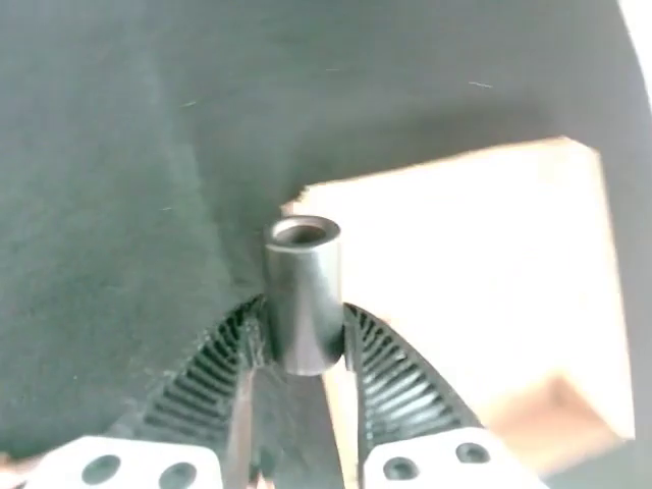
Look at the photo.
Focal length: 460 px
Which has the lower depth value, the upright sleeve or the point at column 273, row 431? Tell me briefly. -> Looks like the upright sleeve.
